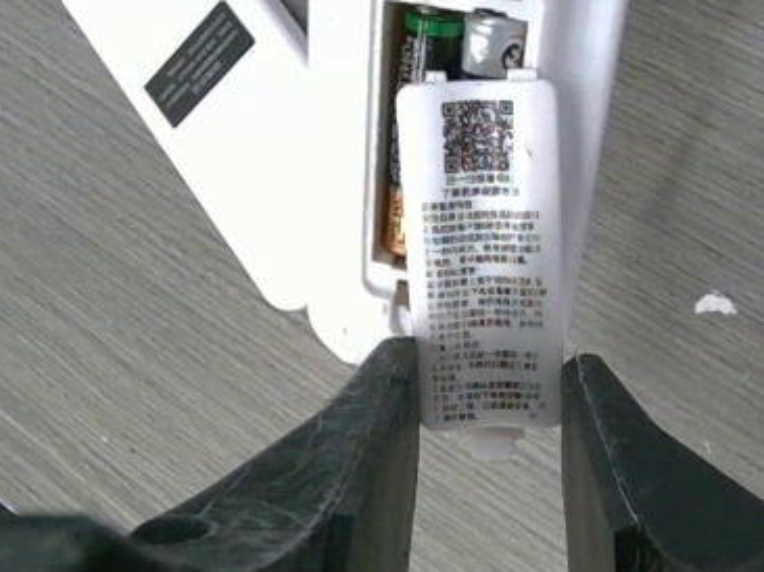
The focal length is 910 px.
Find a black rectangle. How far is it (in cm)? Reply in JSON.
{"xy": [220, 42], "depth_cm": 25.8}
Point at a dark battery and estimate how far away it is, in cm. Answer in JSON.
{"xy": [435, 26], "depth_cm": 13.3}
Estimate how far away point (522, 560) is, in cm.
25.5
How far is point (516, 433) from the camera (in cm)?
15.5
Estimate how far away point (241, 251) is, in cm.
26.0
